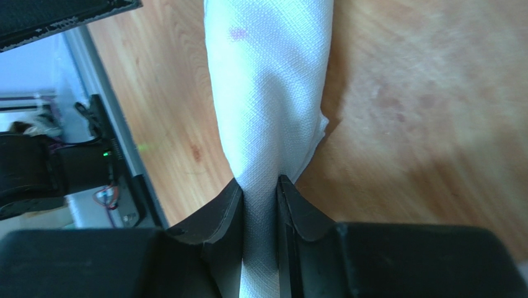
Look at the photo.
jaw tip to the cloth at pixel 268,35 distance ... 2.9 inches
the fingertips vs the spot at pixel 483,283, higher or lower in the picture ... higher
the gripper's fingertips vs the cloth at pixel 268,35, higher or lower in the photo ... lower
